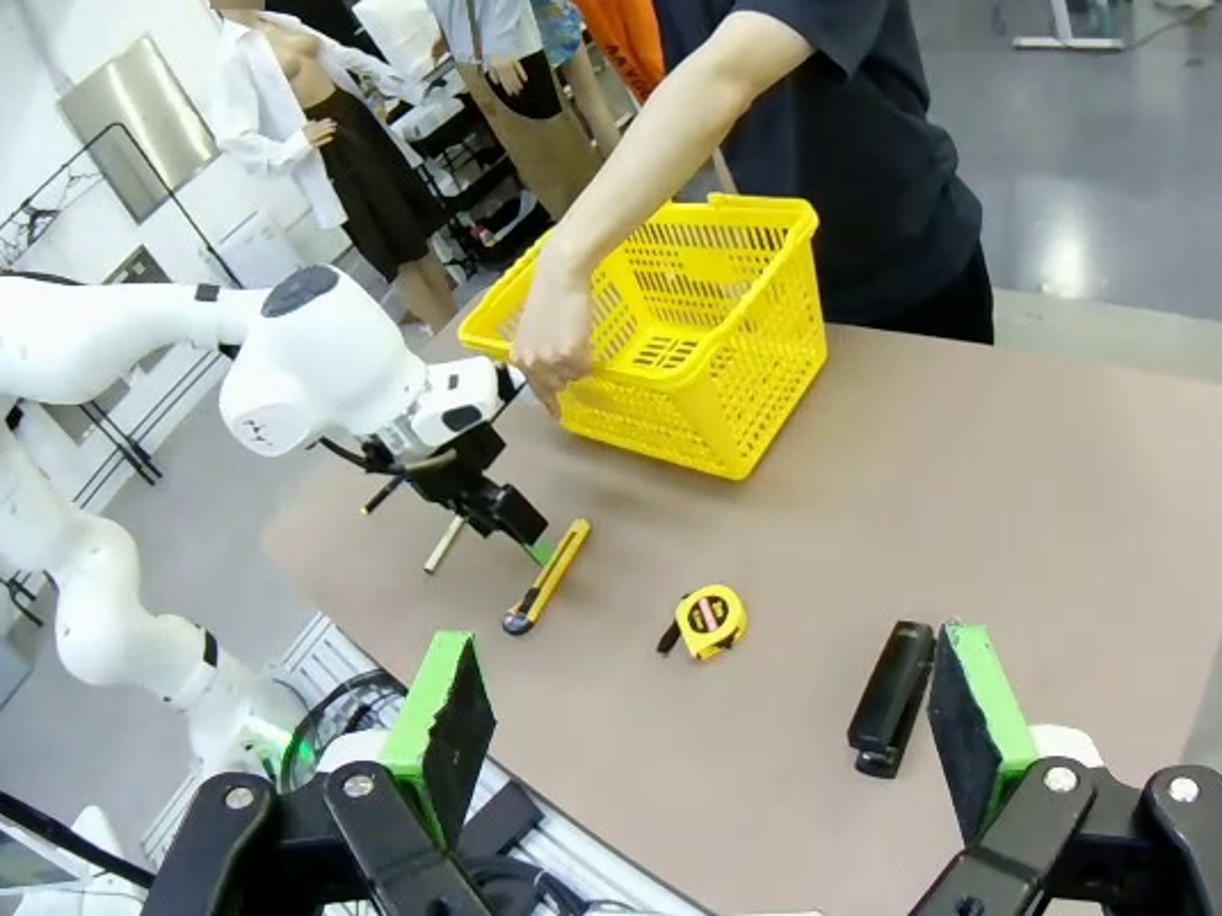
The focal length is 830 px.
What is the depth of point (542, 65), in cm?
214.6
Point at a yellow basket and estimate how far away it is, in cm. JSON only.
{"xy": [709, 346], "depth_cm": 69.4}
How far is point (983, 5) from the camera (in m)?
3.727
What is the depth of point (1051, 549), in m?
0.638
